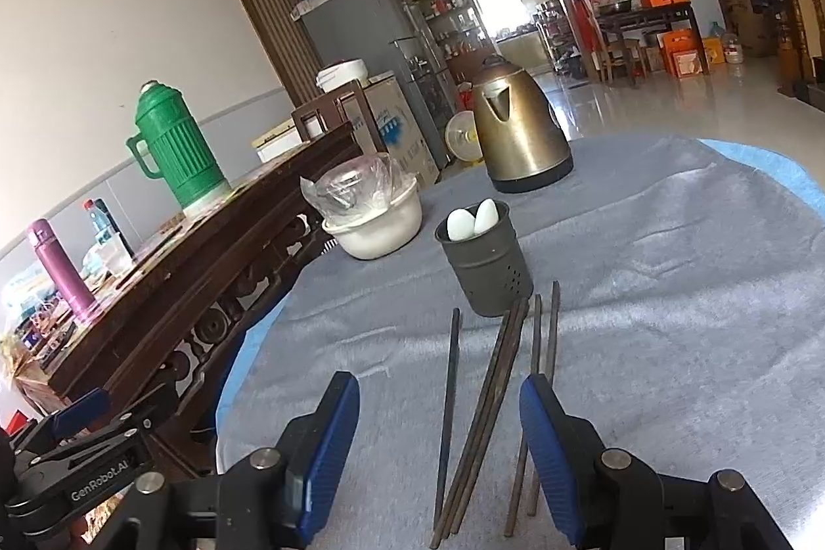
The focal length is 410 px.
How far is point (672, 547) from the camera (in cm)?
17.0
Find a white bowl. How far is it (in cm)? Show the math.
Pixel: (368, 240)
Edge pixels: (340, 245), (420, 206)
Size in pixels = √((420 − 340)² + (245 − 206)²) = 89 px
Real size ≈ 15.0 cm
Distance = focal length × real size / size in pixels = 410 × 15.0 / 89 = 69.1 cm
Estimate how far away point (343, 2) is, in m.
2.474
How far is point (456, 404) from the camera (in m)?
0.345
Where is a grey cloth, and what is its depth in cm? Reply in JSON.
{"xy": [726, 332], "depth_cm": 27.2}
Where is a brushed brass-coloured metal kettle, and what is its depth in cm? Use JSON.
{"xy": [525, 148], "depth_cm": 62.2}
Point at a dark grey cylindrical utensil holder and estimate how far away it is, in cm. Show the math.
Pixel: (489, 263)
Edge pixels: (455, 273), (521, 251)
Size in pixels = √((521 − 455)² + (273 − 251)²) = 70 px
Real size ≈ 7.0 cm
Distance = focal length × real size / size in pixels = 410 × 7.0 / 70 = 41.0 cm
